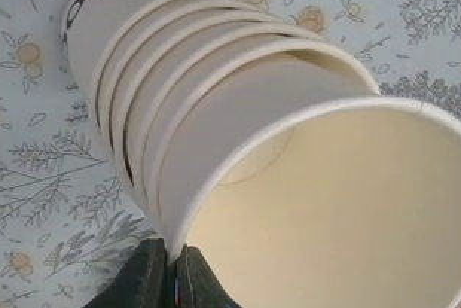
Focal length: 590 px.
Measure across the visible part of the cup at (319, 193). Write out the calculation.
Real span ≈ 9.1 cm
Endpoints: (197, 104), (460, 296)
Span in pixels = √((460 − 197)² + (296 − 104)²) = 326 px
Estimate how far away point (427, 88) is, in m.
0.385
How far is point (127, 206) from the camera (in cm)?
37.6
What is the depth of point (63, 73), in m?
0.345
